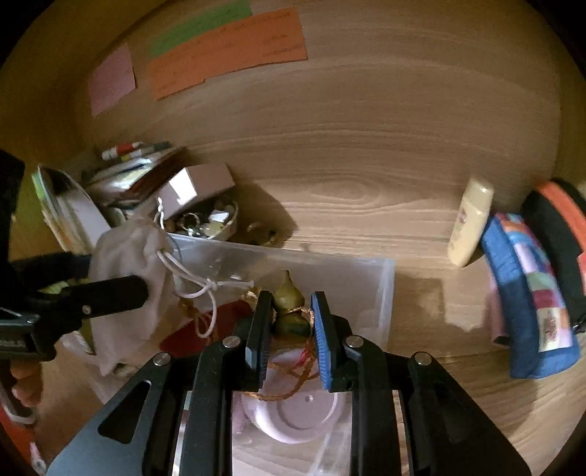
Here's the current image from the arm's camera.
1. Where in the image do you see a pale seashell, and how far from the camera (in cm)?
I don't see the pale seashell anywhere in the frame.
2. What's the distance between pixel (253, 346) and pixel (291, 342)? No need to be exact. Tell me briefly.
About 3 cm apart.
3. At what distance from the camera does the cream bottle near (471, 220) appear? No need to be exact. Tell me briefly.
17 cm or so.
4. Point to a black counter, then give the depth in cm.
I'd need a view that shows the black counter, and this one doesn't.
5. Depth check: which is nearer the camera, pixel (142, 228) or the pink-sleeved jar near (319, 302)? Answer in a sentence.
I don't see any pink-sleeved jar in this image.
